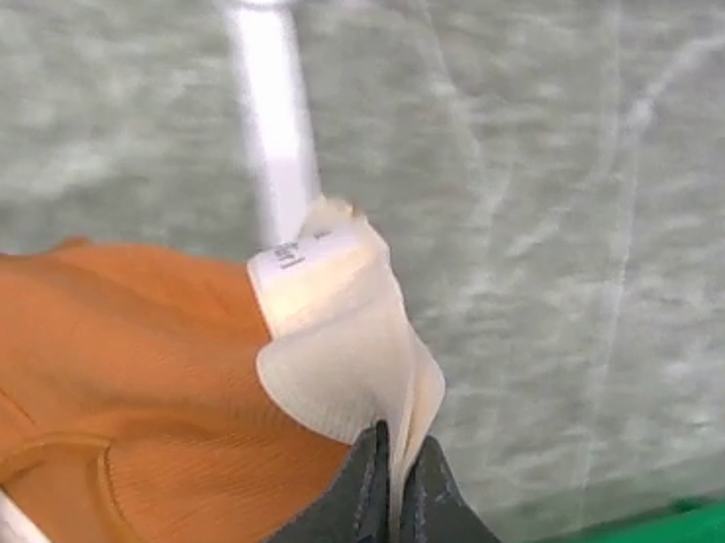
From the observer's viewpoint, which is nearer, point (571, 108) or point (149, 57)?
point (149, 57)

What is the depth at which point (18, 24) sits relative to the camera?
0.43 meters

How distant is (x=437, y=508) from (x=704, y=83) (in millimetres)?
555

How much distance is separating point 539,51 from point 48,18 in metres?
0.30

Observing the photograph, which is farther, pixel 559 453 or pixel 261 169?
pixel 559 453

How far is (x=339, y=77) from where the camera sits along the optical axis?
482 millimetres

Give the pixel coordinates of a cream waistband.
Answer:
(338, 316)

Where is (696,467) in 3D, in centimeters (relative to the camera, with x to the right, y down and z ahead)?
(24.0, 14.0, 52.0)

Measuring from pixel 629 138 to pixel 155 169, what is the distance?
320 mm

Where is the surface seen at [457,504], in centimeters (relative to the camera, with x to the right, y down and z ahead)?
(1.3, 3.1, 10.0)

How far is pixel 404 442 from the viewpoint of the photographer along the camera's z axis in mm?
132

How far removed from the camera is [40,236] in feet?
1.38

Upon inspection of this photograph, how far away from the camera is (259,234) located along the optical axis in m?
0.45

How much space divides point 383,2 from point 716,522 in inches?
15.16

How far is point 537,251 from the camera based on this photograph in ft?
1.66

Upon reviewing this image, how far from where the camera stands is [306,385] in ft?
0.56

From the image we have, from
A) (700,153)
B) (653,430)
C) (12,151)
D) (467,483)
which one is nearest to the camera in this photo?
(12,151)

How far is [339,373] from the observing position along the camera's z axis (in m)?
0.17
